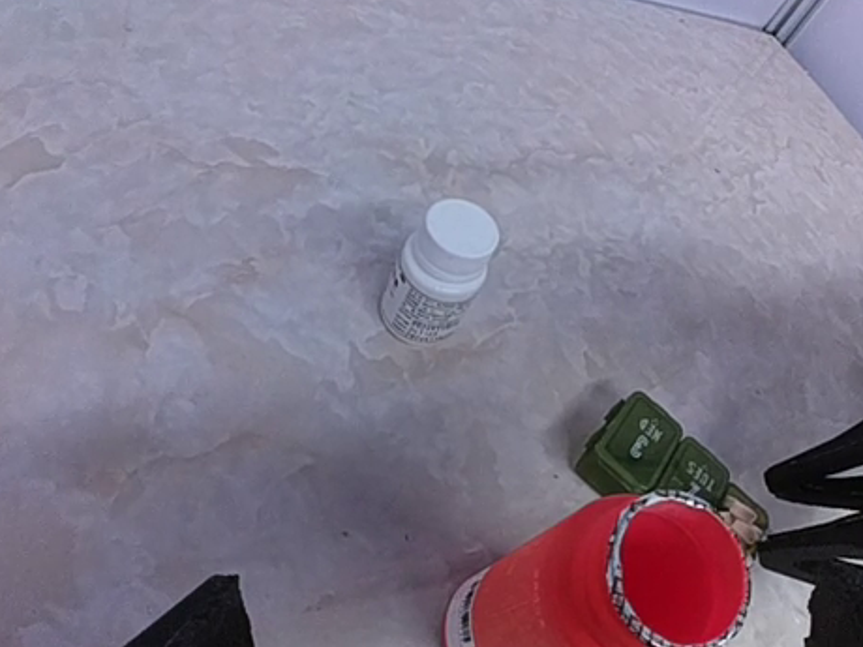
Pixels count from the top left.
To grab the small white bottle located at (441,263) from the side while staying clear of the red pill bottle located at (618,601), approach from its left or right side, camera's view? Return JSON.
Answer:
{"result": "left"}
Moving the small white bottle located at (441,263) only sideways to close the gap with the red pill bottle located at (618,601), does it go left or right? Return JSON.
Answer:
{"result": "right"}
A graduated filter darkens the photo progressively toward its top edge. Which of the small white bottle located at (441,263) or the red pill bottle located at (618,601) gets darkened more? Return JSON.
Answer:
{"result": "the small white bottle"}
If the image is revealed gradually from the bottom up, which of the small white bottle located at (441,263) or the red pill bottle located at (618,601) appears last? Return JSON.
Answer:
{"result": "the small white bottle"}
A time-of-flight sensor at the camera times light round trips. Which gives the longer round trip: the small white bottle located at (441,263) or the red pill bottle located at (618,601)? Return JSON.
Answer:
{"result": "the small white bottle"}
A laser rangefinder at the camera fires one pulse that strikes both the red pill bottle located at (618,601) and the small white bottle located at (441,263). Does the reflection off the red pill bottle located at (618,601) come back later? Return JSON.
Answer:
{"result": "no"}
